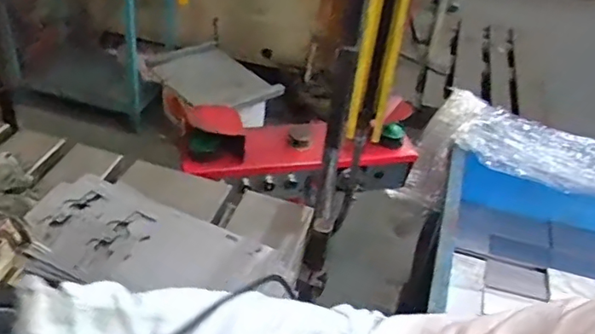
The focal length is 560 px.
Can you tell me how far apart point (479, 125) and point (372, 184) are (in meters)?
0.42

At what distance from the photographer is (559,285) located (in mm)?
1596

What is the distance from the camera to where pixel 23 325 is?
319 millimetres

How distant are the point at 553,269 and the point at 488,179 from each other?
1.036 ft

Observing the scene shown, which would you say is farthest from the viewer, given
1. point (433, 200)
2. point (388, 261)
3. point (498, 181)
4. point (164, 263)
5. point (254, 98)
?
point (254, 98)

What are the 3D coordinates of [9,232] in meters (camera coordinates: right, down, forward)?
(-0.270, 0.061, 0.525)

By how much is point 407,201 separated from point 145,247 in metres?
1.12

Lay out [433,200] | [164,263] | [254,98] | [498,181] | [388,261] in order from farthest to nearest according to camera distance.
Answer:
[254,98] > [388,261] > [498,181] > [433,200] > [164,263]

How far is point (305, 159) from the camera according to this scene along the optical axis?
4.419 ft

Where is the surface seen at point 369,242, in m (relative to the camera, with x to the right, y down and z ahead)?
(0.251, 0.263, 1.954)

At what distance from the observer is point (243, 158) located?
1286mm

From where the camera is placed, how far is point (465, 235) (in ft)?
5.68

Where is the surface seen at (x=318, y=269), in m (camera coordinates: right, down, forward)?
(0.032, 0.155, 0.847)

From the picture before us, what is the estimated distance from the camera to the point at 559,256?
5.560ft

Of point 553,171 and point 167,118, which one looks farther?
point 167,118

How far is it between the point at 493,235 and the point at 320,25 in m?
1.54

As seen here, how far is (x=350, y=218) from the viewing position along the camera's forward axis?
6.085ft

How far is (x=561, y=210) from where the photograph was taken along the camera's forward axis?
1.74 m

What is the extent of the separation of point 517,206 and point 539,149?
223mm

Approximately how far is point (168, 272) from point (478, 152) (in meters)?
1.23

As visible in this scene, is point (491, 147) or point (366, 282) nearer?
point (491, 147)

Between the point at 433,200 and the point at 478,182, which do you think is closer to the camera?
the point at 433,200

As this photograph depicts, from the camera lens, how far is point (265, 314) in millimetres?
351
